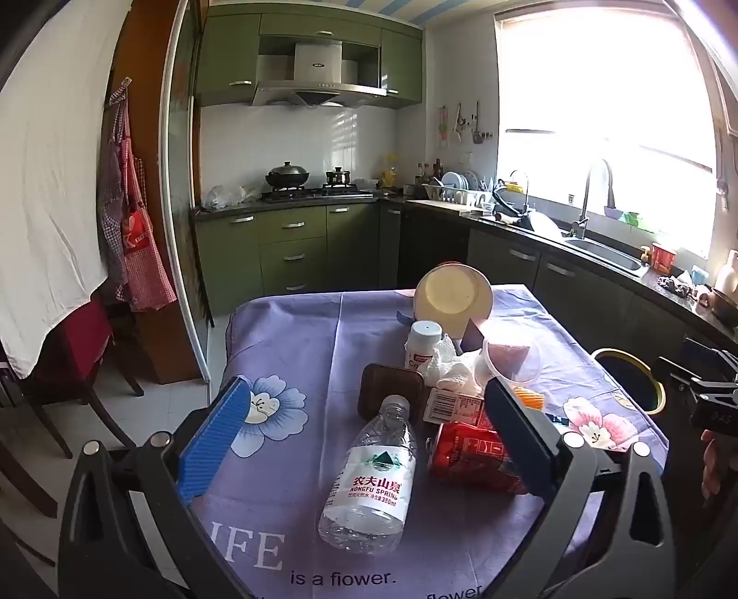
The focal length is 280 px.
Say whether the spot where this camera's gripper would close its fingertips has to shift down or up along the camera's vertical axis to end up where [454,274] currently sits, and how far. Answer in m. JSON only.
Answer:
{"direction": "up", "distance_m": 0.080}

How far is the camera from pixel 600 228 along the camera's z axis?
1080 mm

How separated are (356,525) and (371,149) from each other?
2.635m

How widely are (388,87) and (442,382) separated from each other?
2.314 meters

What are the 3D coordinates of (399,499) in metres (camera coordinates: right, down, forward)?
(0.025, 0.152, 0.180)

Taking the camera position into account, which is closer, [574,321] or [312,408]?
[312,408]

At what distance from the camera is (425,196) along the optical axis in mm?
1952

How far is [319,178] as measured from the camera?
2.205 metres

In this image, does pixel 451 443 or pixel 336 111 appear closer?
pixel 451 443

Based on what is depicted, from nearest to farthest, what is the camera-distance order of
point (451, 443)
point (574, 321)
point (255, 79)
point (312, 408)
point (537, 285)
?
point (451, 443) → point (312, 408) → point (574, 321) → point (537, 285) → point (255, 79)

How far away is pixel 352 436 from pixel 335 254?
1.782m

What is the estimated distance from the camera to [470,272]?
447mm

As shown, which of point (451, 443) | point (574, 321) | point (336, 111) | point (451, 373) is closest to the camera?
point (451, 443)

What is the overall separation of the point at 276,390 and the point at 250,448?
0.101 m

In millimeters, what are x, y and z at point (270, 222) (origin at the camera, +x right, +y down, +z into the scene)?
(-621, -519, 1723)

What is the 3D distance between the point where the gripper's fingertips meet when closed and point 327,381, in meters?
0.274

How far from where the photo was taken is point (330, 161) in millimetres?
2192

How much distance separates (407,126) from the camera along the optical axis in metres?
2.170

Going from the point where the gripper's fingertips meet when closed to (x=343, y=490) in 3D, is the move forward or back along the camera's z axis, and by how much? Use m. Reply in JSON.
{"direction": "forward", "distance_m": 0.058}

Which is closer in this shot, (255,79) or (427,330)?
(427,330)

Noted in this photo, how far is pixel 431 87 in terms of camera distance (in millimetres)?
1828

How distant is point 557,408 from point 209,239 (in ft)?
6.140

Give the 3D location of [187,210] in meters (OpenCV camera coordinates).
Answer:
(-1.103, -0.569, 1.441)

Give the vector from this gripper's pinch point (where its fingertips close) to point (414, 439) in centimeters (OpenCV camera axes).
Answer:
(4.6, 9.7, 11.7)

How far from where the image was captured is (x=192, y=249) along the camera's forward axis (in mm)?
1496

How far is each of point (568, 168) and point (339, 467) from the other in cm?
182.6

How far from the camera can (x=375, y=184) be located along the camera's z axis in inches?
88.97
